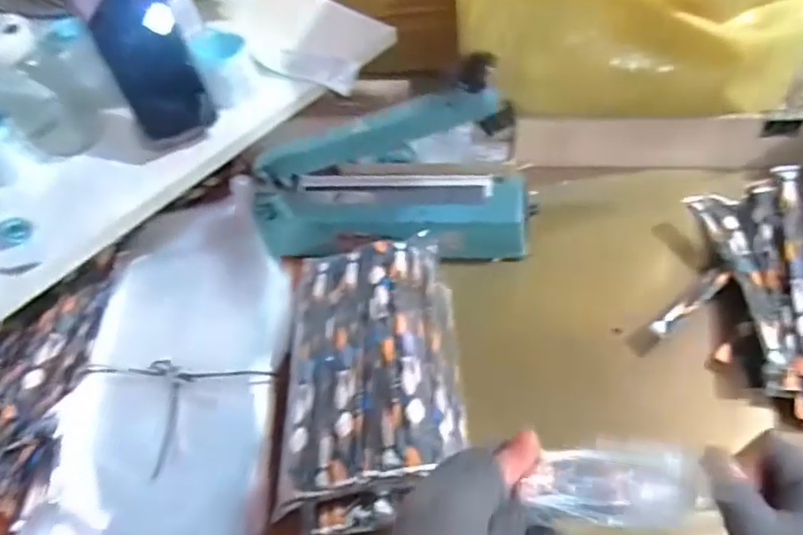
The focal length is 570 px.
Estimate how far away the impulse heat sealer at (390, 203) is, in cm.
60.4
